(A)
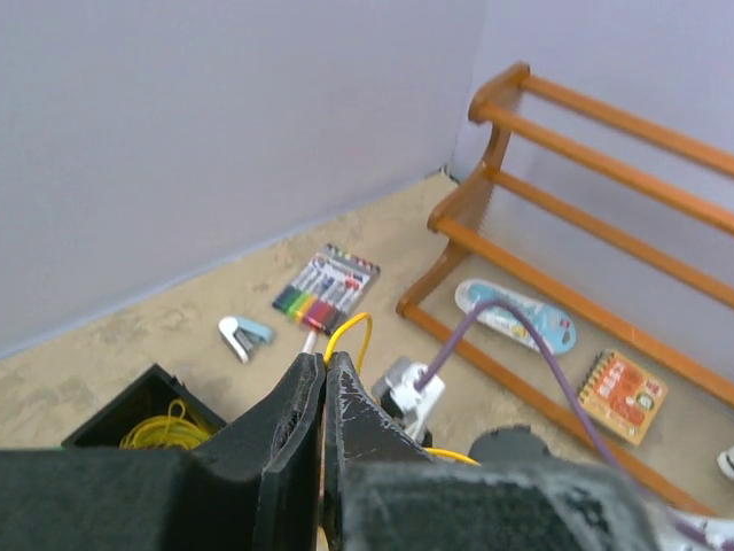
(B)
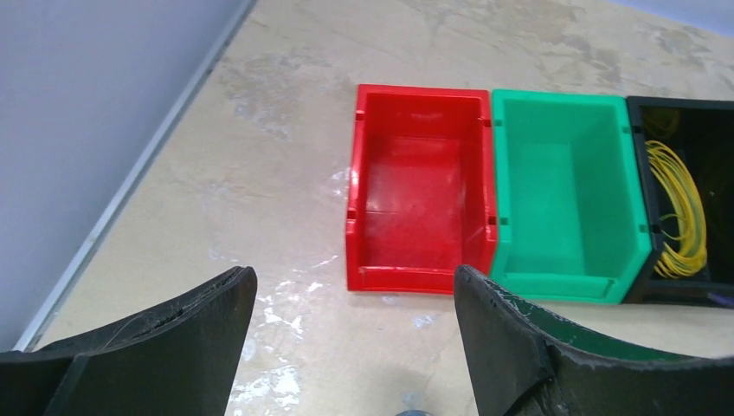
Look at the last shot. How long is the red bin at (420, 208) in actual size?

Roughly 18.1 cm.

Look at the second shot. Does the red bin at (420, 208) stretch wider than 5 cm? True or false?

True.

